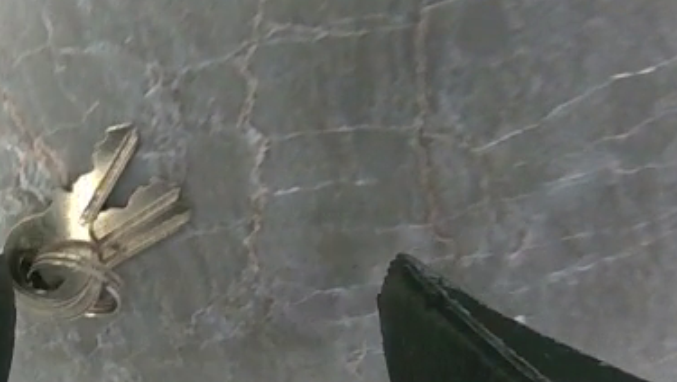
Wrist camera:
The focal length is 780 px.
Tell me how far into the scene the table @ (562,71) sits, measured from the camera.
[A] 6 inches [B] 9 inches

A

If I'm looking through this camera, how far away is the key @ (80,226)?
[A] 4 inches [B] 9 inches [C] 6 inches

C

Tell me the distance from the viewpoint to the spot at (35,379).
[A] 12 inches [B] 46 inches [C] 6 inches [D] 24 inches

C

How far away does the spot at (333,81) sit from the point where this was shot?
[A] 3 inches [B] 12 inches [C] 1 inch [D] 6 inches

D

From where the camera sits, does the spot at (168,334) lie nearer than the spot at (302,27)?
[A] No [B] Yes

A

How far away from the viewer does the spot at (176,62) sit?
[A] 17 inches [B] 8 inches [C] 12 inches [D] 5 inches

D

